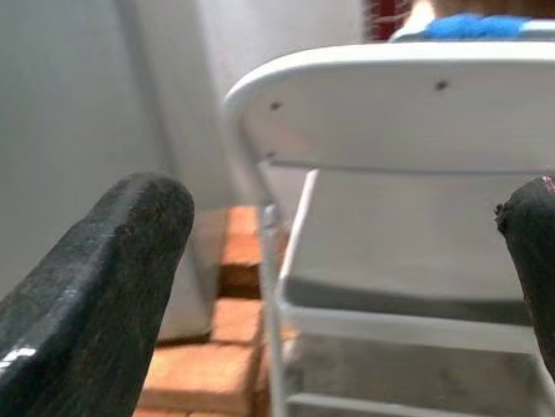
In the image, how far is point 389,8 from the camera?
89.2cm

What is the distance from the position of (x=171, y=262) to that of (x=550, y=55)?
0.348 metres

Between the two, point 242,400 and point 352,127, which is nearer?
point 352,127

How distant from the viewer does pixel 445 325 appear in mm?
589

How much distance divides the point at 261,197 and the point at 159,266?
52.9 cm

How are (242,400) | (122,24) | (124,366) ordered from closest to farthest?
(124,366) < (122,24) < (242,400)

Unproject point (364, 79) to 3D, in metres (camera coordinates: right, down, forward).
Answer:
(0.069, -0.102, 0.388)

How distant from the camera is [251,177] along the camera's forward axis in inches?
22.60

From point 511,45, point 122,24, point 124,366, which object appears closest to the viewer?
point 124,366

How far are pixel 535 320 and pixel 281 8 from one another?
0.941 metres

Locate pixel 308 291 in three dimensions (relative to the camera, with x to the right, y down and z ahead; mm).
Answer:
(40, 107, 655)

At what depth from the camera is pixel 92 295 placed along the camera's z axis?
65 millimetres

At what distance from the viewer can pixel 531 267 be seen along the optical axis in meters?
0.089

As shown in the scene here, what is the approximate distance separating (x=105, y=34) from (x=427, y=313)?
49.6 centimetres

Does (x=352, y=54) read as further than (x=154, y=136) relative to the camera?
No

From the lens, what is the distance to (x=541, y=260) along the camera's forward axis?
85 mm

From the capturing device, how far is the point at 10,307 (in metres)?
0.063

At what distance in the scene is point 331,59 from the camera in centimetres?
38.1

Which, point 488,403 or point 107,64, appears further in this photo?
point 488,403

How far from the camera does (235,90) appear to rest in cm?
43.8

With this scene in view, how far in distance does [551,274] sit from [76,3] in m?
0.574

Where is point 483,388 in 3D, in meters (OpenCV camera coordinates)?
(0.393, 0.345, 0.952)

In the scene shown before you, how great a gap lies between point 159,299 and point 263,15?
3.098 feet
